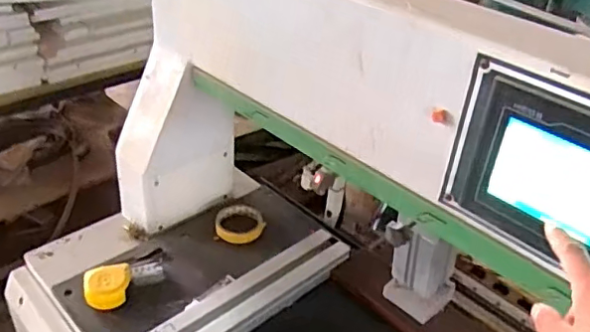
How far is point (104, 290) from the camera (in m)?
0.856
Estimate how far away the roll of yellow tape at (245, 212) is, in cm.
104.7
